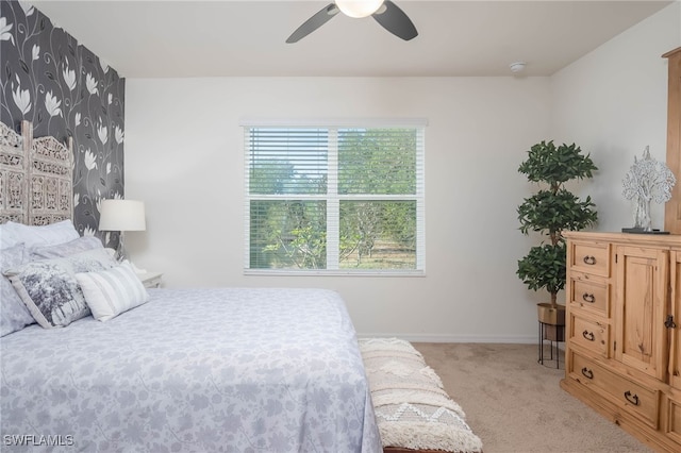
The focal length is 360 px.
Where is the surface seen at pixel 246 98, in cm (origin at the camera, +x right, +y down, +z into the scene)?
(-96, -131, 370)

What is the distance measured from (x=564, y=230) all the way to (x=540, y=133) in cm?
122

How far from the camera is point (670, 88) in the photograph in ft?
7.68

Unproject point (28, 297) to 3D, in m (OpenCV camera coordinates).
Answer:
(-1.47, 0.33, 1.70)

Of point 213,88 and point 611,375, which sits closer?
point 611,375

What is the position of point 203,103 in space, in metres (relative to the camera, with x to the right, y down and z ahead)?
(-1.40, -1.26, 3.71)

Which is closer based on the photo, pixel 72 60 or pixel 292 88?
pixel 72 60

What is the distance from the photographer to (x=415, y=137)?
375cm

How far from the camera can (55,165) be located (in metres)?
2.69

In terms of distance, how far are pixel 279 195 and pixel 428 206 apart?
154cm

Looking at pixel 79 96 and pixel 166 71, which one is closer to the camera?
pixel 79 96

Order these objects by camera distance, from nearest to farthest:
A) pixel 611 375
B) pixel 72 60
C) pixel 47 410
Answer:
pixel 47 410
pixel 611 375
pixel 72 60

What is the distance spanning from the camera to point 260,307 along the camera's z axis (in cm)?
213

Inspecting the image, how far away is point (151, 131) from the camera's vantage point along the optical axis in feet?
12.2

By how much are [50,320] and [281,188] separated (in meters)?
2.36

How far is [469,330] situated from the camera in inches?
145

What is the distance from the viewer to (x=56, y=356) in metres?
1.37

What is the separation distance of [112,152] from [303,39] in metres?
2.15

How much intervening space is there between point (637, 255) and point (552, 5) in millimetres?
1735

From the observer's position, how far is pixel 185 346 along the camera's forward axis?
1467 millimetres

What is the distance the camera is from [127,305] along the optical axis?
6.54 ft

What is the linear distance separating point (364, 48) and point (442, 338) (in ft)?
9.30

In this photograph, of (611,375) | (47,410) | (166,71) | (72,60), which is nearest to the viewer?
(47,410)
